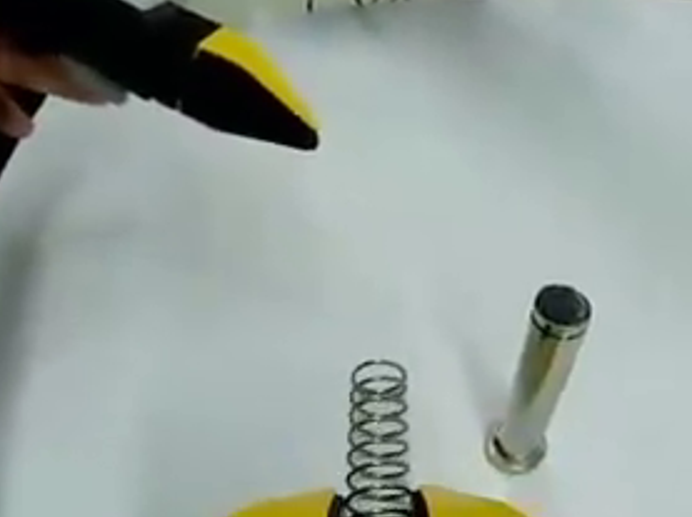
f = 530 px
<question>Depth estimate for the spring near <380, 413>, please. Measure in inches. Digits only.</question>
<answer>5.6</answer>
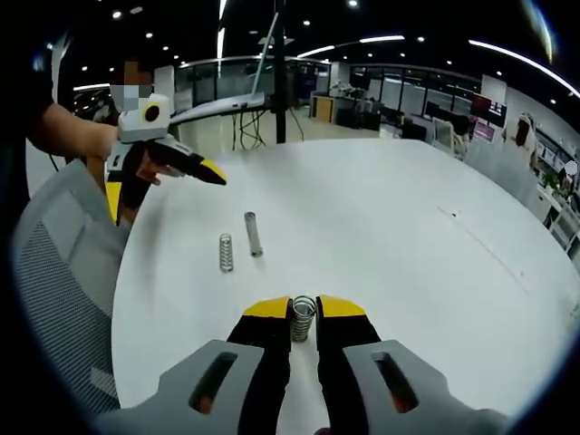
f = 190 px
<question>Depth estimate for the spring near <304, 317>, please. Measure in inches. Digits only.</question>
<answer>4.4</answer>
